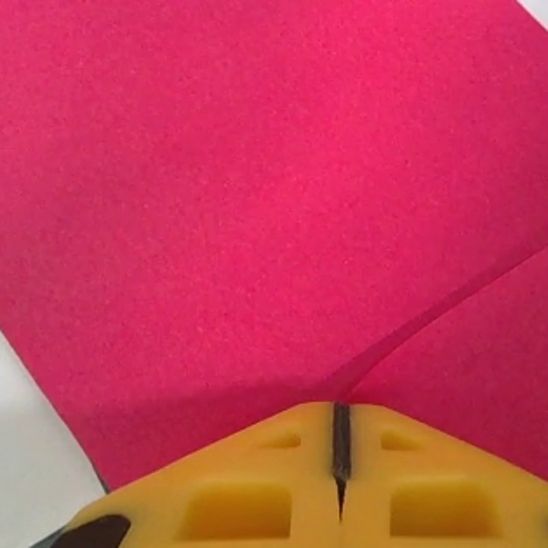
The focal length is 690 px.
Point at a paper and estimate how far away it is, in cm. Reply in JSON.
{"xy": [221, 122], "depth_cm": 10.9}
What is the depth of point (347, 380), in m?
0.099
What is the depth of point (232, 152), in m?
0.108
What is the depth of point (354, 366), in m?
0.099
